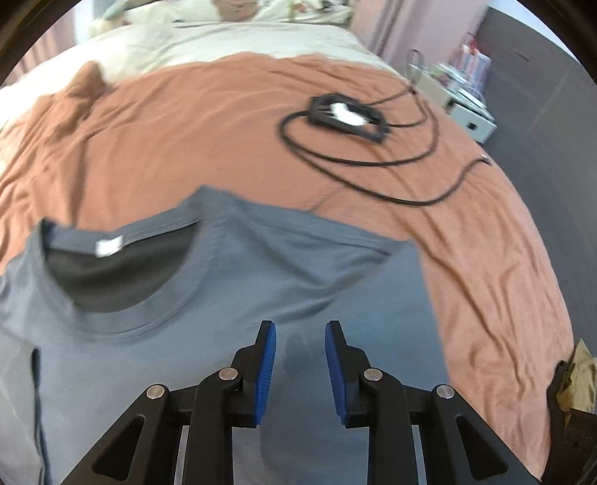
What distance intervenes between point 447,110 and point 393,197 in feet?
3.29

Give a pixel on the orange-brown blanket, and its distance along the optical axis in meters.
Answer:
[177, 141], 0.203 meters

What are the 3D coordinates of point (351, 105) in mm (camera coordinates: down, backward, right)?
(-188, -285, 71)

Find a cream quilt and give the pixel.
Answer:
[217,42]

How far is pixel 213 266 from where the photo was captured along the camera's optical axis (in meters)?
0.16

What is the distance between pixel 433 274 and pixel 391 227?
0.06 metres

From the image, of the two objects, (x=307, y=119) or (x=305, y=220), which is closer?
(x=305, y=220)

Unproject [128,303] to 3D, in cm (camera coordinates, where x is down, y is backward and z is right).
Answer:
(4.1, -13.8, -12.2)

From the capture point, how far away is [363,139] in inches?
10.02

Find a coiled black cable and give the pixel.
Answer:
[355, 163]

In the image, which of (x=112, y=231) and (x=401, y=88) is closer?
(x=112, y=231)

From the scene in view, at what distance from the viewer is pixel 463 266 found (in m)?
0.21

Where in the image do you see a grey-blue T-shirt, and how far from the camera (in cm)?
(257,267), 16.9 cm

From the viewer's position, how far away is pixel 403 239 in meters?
0.21

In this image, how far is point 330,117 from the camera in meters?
0.24

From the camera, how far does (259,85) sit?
288 millimetres

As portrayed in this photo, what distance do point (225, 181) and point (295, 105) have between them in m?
0.15

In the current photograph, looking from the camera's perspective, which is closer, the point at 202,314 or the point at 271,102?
the point at 202,314

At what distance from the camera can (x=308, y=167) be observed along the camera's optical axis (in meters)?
0.22

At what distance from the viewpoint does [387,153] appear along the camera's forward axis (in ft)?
0.82

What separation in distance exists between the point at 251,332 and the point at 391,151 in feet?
0.79
